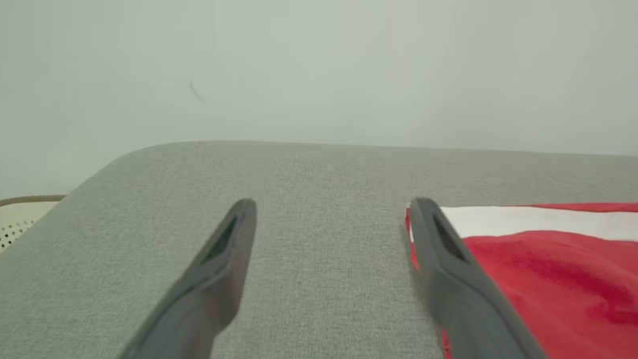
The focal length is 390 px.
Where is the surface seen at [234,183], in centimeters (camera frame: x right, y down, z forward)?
(-8.7, 0.4, 39.6)

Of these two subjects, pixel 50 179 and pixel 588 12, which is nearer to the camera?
pixel 588 12

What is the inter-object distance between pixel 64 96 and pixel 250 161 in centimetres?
42.1

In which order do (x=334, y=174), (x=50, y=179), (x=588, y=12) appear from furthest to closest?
(x=50, y=179) → (x=588, y=12) → (x=334, y=174)

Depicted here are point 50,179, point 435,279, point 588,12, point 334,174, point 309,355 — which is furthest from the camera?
point 50,179

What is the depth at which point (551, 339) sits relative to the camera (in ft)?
0.649

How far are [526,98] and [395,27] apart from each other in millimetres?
239

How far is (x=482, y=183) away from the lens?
15.29 inches

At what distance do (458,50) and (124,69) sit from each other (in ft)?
1.724

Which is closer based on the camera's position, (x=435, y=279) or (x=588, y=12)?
(x=435, y=279)

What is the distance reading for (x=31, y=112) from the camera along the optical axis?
0.664m

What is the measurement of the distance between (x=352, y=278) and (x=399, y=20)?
432 millimetres

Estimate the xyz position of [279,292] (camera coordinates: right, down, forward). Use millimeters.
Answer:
(-27, 77, 265)

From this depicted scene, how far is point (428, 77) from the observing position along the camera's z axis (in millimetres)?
601

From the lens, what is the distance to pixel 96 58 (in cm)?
61.7

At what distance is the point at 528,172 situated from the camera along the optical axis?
41.4 centimetres

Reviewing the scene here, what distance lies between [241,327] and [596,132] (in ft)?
2.153

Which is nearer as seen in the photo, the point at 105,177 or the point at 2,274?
the point at 2,274

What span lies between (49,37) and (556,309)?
2.452 ft

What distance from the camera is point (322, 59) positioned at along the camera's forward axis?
1.960 feet

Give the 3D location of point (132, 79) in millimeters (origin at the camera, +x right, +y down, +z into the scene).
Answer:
(-303, -163, 628)

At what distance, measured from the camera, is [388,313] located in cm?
24.8

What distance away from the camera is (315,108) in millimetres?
632
